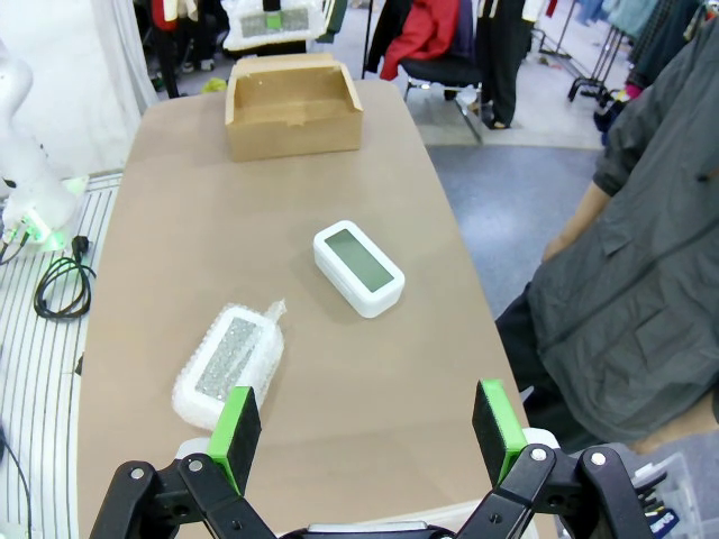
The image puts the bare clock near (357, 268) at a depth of 546 mm.
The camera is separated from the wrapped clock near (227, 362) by 445 mm.
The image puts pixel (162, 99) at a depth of 2319 mm.
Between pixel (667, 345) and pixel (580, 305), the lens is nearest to pixel (667, 345).
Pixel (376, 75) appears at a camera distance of 2434 mm.
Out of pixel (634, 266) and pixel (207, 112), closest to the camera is pixel (634, 266).
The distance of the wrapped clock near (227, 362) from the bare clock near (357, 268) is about 209 mm.
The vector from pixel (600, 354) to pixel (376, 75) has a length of 2398 mm.
